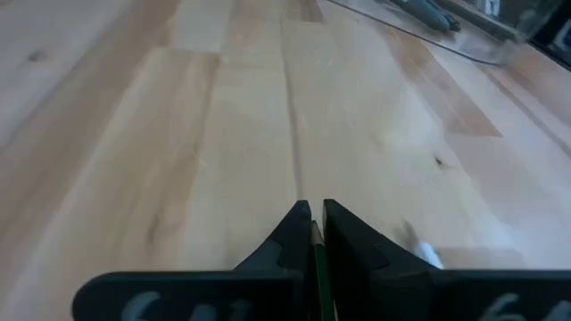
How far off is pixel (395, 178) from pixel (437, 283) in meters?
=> 0.143 meters
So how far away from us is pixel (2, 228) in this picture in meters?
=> 0.114 meters
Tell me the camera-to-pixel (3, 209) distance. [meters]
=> 0.119 meters
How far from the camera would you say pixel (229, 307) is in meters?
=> 0.036 meters
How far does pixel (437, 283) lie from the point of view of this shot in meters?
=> 0.035 meters
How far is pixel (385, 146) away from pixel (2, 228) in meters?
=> 0.197 meters
